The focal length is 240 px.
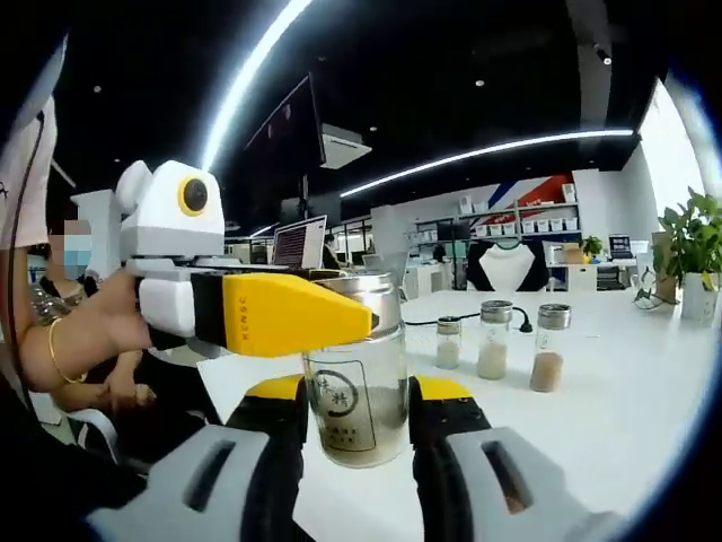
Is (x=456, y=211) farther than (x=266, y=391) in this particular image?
Yes

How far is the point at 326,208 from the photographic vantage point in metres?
2.081

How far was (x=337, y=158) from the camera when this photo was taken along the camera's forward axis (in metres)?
3.318

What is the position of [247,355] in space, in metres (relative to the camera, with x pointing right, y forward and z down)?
(-0.034, 0.065, 0.026)

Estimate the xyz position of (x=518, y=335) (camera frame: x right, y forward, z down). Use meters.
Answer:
(0.379, 0.455, 0.156)

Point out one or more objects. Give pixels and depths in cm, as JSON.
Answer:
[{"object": "bottle", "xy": [355, 378], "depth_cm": 8.0}]

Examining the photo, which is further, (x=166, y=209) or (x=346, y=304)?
(x=166, y=209)

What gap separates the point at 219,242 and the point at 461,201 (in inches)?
216.01

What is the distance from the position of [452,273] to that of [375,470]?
4.407 metres

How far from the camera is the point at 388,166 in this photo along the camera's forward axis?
421.4cm

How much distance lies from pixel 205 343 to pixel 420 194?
19.554 feet

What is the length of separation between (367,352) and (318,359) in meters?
0.019

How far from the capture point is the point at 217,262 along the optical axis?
0.468 ft

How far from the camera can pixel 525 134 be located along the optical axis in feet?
8.785

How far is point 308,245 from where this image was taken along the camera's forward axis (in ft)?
2.690

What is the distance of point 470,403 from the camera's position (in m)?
0.074

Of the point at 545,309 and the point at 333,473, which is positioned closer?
the point at 333,473

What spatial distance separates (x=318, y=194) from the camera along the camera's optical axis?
2.123m
